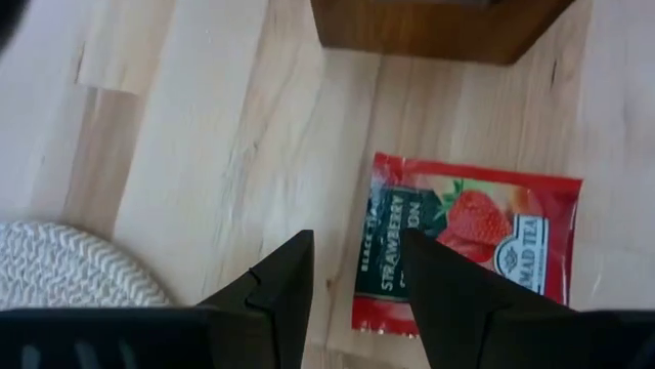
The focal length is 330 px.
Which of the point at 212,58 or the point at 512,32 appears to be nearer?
the point at 512,32

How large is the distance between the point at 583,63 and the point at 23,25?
0.250 meters

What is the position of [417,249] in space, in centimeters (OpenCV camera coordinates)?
(2.4, 1.7, 8.9)

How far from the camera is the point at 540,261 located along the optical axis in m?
0.118

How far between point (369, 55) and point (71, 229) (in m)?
0.145

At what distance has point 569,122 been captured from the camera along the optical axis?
4.96 inches

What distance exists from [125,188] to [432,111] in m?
0.134

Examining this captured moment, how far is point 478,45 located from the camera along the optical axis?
11.9 cm

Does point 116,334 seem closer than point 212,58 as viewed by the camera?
Yes

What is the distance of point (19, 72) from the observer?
6.13 inches

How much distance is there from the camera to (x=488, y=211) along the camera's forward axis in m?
0.123

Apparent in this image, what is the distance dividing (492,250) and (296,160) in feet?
0.269

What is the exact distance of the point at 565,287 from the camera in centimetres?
11.7

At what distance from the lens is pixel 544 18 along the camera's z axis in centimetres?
9.9

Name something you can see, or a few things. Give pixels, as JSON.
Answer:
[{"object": "red strawberry tea sachet", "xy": [471, 255]}]

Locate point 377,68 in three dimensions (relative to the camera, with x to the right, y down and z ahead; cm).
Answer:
(2.0, -4.9, 13.7)

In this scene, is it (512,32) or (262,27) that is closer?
(512,32)

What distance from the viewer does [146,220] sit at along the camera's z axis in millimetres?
140
